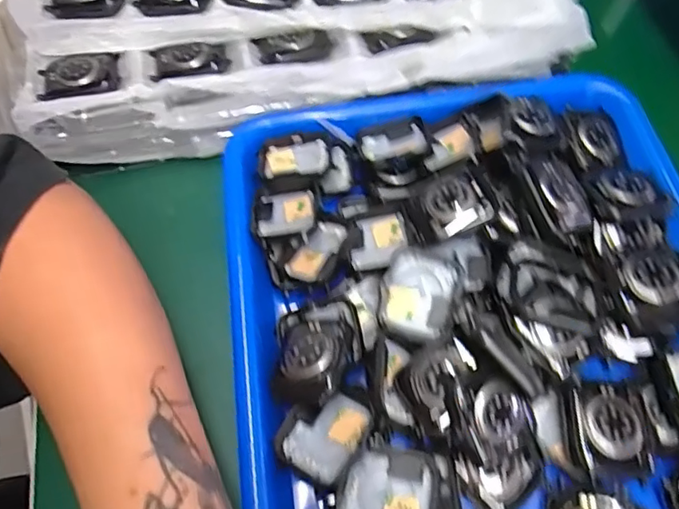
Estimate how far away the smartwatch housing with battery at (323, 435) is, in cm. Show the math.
Opposite edges: (348, 396), (296, 473)
Physical size ≈ 4.3 cm
Apparent size = √((348 - 296)² + (473 - 396)²) = 93 px
Focal length ≈ 550 px
Distance = focal length · physical size / apparent size = 550 · 4.3 / 93 = 25.4 cm
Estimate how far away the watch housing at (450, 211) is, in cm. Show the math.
Opposite edges: (412, 223), (485, 194)
Physical size ≈ 4.1 cm
Apparent size = √((485 - 412)² + (223 - 194)²) = 79 px
Distance = focal length · physical size / apparent size = 550 · 4.1 / 79 = 28.5 cm
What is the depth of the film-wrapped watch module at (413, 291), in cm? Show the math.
Opposite edges: (417, 249), (417, 344)
Physical size ≈ 4.7 cm
Apparent size = 344 - 249 = 95 px
Distance = focal length · physical size / apparent size = 550 · 4.7 / 95 = 27.2 cm
